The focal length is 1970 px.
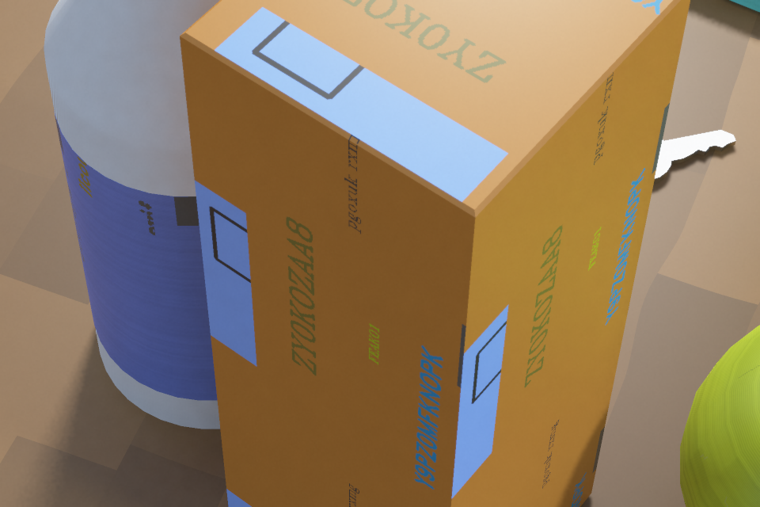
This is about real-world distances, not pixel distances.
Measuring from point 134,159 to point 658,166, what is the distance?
0.202 meters

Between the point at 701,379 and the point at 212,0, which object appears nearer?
the point at 212,0

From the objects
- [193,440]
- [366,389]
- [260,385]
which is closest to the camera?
[366,389]

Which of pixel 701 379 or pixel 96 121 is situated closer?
pixel 96 121

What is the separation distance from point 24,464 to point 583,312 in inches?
7.15

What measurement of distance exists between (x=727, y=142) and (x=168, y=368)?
0.192m

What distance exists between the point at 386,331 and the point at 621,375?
179mm

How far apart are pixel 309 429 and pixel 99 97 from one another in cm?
8.9

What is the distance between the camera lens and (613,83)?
0.364m

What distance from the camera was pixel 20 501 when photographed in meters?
0.528

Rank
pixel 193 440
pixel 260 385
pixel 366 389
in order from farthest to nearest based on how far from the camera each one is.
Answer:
pixel 193 440, pixel 260 385, pixel 366 389

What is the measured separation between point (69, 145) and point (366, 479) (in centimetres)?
10.7

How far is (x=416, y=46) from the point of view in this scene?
1.188ft

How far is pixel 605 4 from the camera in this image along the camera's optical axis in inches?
14.52

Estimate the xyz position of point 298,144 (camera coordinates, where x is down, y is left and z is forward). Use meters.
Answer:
(-0.020, 0.015, 0.362)

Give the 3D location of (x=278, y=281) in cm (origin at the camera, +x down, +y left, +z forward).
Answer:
(0.6, 2.1, 40.5)

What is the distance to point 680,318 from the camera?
0.565m

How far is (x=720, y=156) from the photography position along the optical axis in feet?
1.971

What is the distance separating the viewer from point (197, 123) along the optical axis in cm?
38.2

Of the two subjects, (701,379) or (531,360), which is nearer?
(531,360)

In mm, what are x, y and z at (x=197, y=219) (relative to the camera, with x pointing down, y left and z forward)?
(-8, 43, 465)

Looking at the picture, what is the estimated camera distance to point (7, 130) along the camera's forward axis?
60.4cm

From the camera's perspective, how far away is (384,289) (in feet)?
1.240
